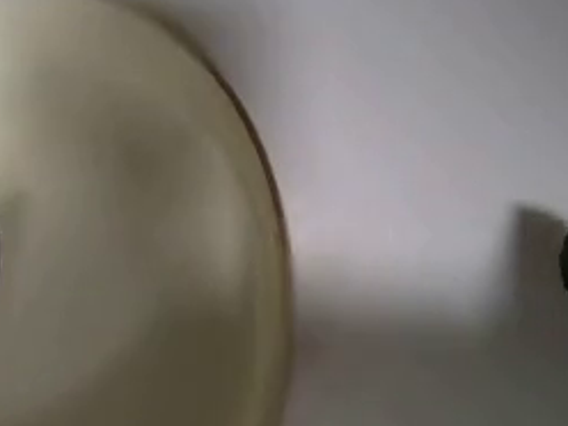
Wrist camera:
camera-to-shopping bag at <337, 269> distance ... not found
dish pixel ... <28, 243>
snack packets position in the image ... not in view
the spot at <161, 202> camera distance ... 16 centimetres
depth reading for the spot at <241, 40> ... 17 centimetres
